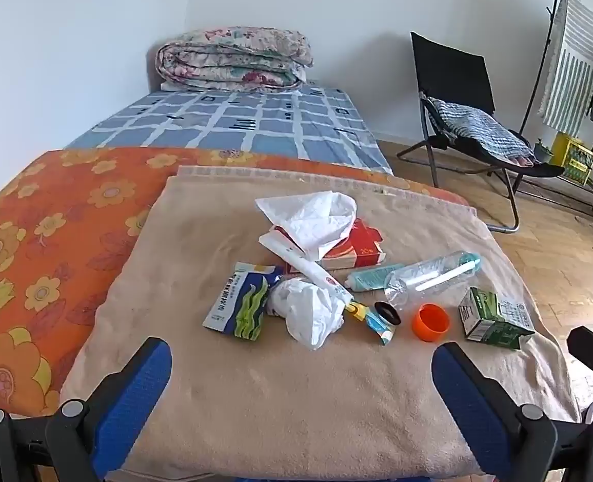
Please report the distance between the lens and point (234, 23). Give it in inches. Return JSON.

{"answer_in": 60.1}

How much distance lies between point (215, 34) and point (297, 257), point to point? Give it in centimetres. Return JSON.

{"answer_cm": 131.9}

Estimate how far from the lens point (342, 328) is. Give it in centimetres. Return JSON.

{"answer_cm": 35.6}

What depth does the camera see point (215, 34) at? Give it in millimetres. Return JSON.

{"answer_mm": 1193}

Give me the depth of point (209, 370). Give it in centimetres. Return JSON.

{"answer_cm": 29.2}

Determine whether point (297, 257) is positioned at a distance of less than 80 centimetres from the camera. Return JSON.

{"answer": true}

